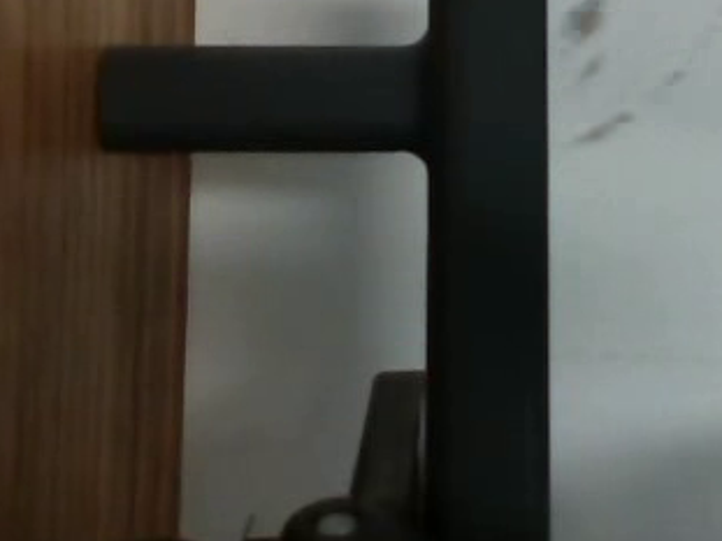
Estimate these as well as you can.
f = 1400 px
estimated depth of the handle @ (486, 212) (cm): 15
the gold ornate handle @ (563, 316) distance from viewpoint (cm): Not found
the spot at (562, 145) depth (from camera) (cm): 24
